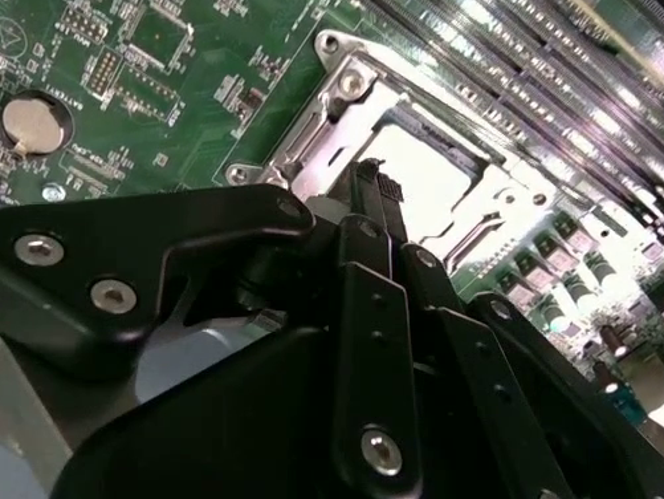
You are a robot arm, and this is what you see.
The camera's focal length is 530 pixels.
Input: What's the camera depth reading for the cpu located at column 432, row 170 in centimeters? Number only.
Output: 17.8
Input: how far is it the spot at pixel column 514, row 317 to the cpu located at column 432, row 170
Use centimeters. Number only.
Output: 7.1
Input: When you look at this photo, can you tell me which of the two, the spot at pixel column 445, row 482 or the spot at pixel column 125, row 9, is positioned farther away from the camera that took it?
Output: spot at pixel column 125, row 9
Input: Between the spot at pixel column 445, row 482 and the spot at pixel column 179, row 467, how far is it in centimeters? Number only.
Output: 3.6
Input: Which is farther out, the spot at pixel column 602, row 122 or the spot at pixel column 514, row 317?
Output: spot at pixel column 602, row 122
Input: What's the camera's distance to the spot at pixel column 361, row 291 in centimeters? Number only.
Output: 9.5
Input: how far the spot at pixel column 282, row 406 from the spot at pixel column 125, row 9
Use centimeters. Number only.
Output: 13.8
Input: What's the z-distance of the spot at pixel column 282, row 406 from the camera in centimeters? Number only.
Output: 7.5
